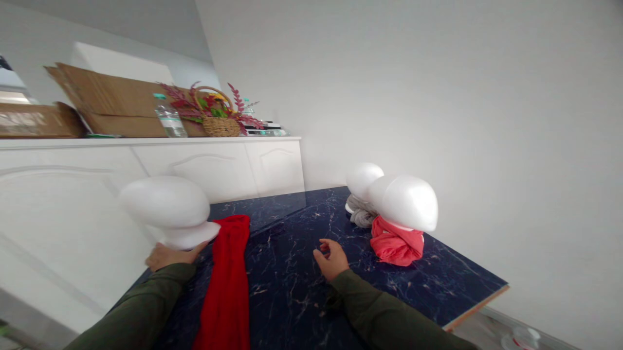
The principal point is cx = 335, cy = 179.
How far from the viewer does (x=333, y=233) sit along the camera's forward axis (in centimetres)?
54.6

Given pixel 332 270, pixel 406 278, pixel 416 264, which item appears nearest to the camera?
pixel 332 270

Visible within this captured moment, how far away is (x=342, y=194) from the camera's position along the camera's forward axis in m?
0.900

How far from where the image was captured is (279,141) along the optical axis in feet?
3.337

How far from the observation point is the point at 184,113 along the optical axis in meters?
0.699

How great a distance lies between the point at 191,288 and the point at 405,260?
52.3 centimetres

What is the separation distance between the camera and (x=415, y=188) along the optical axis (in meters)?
0.392

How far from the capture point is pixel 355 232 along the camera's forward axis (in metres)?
0.554

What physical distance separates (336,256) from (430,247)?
32.3cm

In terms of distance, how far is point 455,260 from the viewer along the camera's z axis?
0.426 m

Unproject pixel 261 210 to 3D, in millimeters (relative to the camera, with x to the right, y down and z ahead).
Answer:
(-345, 193, 717)

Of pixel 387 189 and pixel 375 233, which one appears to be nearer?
pixel 387 189

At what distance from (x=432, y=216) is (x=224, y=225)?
69.3 cm

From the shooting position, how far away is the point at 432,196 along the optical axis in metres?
0.405

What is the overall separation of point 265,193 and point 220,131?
0.546 metres

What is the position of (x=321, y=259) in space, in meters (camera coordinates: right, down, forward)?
(-0.030, 0.245, 0.353)

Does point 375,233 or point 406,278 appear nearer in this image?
point 406,278

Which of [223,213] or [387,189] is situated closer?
[387,189]

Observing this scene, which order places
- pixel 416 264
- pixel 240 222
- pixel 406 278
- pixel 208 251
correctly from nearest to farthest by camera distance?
pixel 406 278 → pixel 416 264 → pixel 208 251 → pixel 240 222

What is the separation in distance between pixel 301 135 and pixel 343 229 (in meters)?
0.917

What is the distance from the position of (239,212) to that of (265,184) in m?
0.371

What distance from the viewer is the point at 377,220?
521 millimetres

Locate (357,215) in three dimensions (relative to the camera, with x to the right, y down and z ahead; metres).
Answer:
(0.086, 0.182, 0.584)
